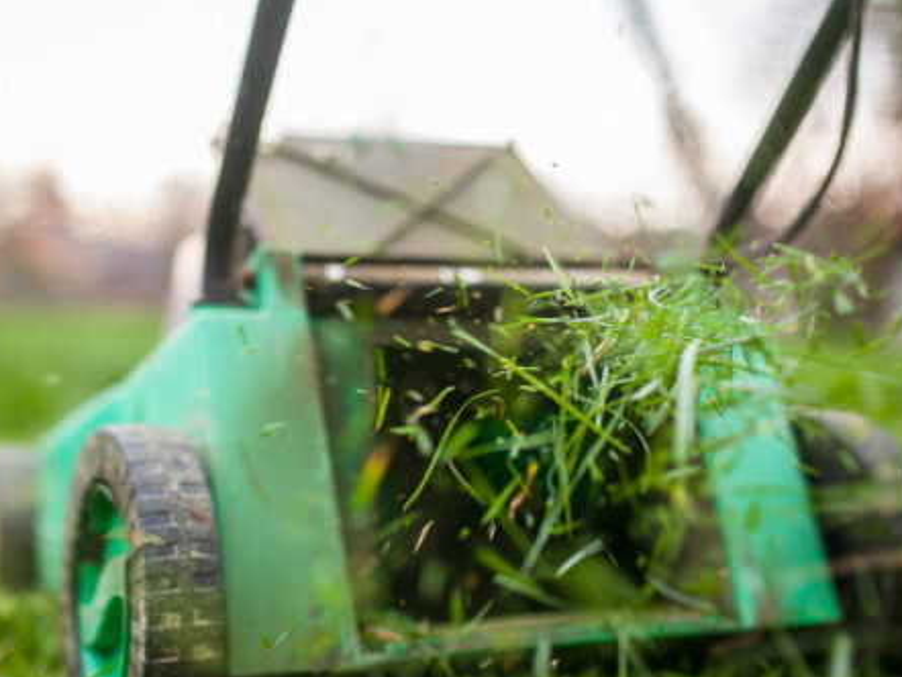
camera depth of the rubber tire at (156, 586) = 73.9 centimetres
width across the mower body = 40.2 centimetres
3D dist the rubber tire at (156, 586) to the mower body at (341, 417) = 15.9 centimetres
